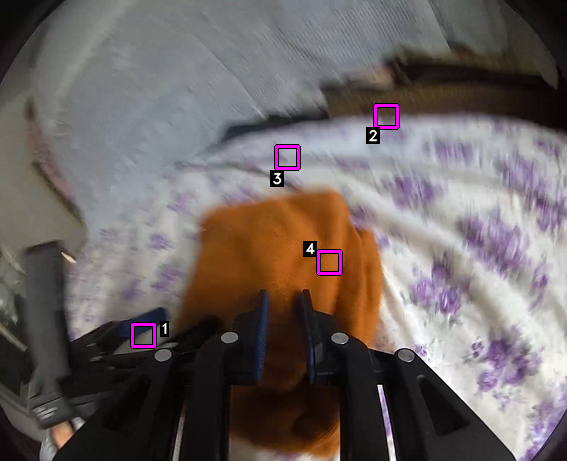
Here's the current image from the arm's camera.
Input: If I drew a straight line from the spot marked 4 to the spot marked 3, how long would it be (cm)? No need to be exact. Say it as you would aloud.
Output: Twenty-one centimetres
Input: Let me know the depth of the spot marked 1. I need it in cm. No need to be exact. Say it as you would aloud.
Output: Nineteen centimetres
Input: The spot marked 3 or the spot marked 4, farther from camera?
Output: The spot marked 3
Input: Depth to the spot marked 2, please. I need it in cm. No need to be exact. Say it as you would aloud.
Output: Thirty-five centimetres
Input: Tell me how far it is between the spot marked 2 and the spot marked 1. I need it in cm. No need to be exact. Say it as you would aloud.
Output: Fifty-three centimetres
